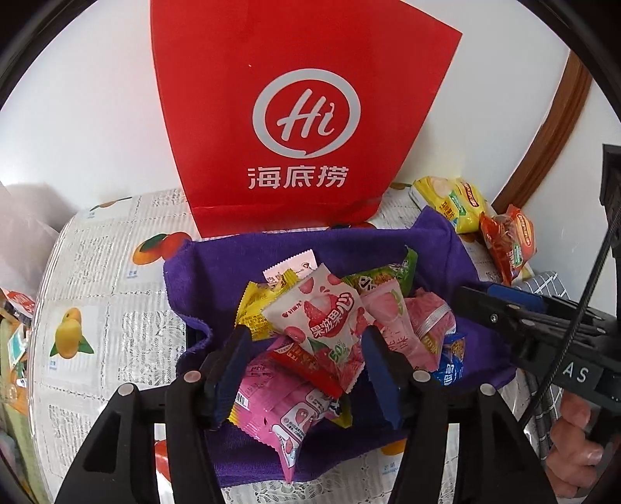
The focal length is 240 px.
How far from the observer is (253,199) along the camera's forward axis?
0.752 feet

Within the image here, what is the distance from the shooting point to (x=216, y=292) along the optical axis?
0.713 feet

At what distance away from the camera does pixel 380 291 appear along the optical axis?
18.8 cm

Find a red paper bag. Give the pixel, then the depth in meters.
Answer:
(302, 116), 0.155 meters

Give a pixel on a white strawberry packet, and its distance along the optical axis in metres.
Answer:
(322, 309), 0.159 metres

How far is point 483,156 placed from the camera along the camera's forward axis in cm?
35.6

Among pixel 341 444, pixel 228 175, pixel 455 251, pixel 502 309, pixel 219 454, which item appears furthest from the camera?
pixel 455 251

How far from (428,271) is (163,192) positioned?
39.1 centimetres

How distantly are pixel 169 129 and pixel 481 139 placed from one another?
1.669 feet

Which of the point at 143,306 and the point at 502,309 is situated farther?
the point at 143,306

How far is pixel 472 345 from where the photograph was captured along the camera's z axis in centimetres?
22.2

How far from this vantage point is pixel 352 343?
159 mm

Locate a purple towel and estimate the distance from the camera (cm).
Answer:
(434, 248), 27.3 cm

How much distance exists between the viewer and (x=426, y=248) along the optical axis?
0.274 metres

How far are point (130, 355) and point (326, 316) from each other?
196 mm

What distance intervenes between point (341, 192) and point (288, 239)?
7.6 centimetres

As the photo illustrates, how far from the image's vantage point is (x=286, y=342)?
0.157 m

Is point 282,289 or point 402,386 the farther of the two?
point 282,289

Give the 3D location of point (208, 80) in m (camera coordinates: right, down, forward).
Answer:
(-0.065, -0.127, 0.112)

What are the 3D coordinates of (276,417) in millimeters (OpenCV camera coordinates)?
(-17, 87, 119)
